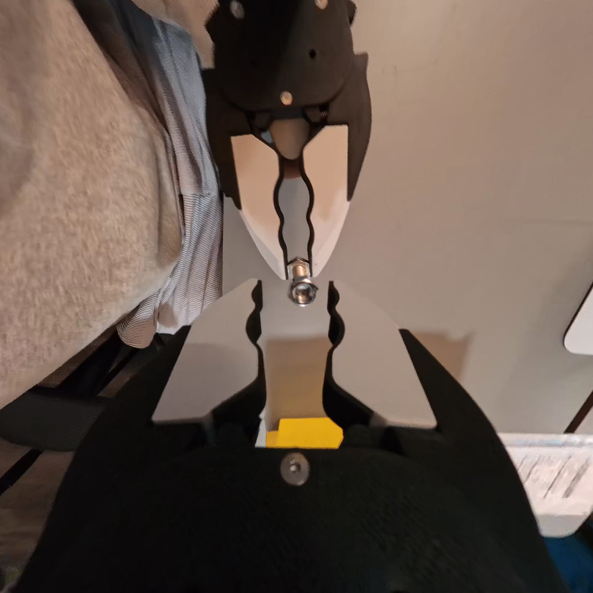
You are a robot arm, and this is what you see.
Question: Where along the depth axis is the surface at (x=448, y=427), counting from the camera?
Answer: 6.3 cm

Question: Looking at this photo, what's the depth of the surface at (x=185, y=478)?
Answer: 4.9 cm

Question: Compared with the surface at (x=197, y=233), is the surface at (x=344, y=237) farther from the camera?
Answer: no

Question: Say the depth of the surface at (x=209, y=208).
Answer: 37.4 cm

